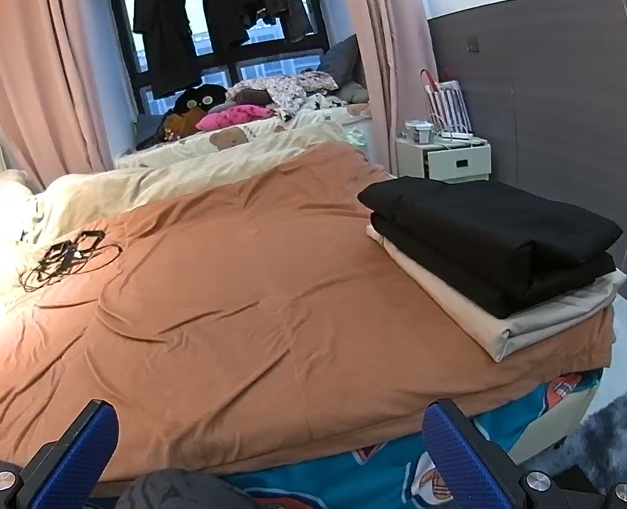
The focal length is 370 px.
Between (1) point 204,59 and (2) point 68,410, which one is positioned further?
(1) point 204,59

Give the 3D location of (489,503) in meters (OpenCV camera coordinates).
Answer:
(0.043, 0.055, 0.063)

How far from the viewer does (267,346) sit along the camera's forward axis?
48.2cm

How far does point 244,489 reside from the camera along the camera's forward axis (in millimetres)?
386

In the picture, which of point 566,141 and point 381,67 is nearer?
point 566,141

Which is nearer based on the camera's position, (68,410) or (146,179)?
(68,410)

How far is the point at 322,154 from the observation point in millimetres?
1187

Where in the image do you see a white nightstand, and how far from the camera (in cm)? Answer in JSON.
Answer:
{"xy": [445, 160], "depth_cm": 162.9}

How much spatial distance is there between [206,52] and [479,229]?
2.52 m

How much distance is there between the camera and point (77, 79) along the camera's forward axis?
1.43 m

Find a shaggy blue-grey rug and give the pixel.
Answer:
[622,447]

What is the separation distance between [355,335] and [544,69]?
148.2cm

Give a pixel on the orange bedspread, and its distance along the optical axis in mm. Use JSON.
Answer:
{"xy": [216, 317], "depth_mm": 572}

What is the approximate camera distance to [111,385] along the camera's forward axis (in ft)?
1.46

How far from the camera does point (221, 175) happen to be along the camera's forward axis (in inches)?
51.02

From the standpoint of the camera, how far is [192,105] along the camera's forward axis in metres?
2.22

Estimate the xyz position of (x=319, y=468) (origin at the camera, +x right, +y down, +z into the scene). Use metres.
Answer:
(0.013, 0.262, 0.397)

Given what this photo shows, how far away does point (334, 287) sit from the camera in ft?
1.93

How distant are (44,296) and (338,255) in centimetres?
78.8

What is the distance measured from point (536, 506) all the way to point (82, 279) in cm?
104.4
